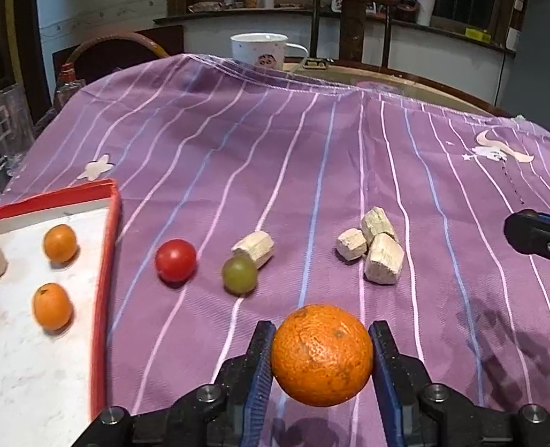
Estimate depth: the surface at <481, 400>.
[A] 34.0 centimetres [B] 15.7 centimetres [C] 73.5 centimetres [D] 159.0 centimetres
[B] 15.7 centimetres

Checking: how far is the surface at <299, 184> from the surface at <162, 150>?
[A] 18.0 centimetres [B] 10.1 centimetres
[A] 18.0 centimetres

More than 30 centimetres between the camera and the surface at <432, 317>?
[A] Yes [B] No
[B] No

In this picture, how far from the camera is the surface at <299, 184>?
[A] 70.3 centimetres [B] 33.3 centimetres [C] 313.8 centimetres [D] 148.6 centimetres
[B] 33.3 centimetres

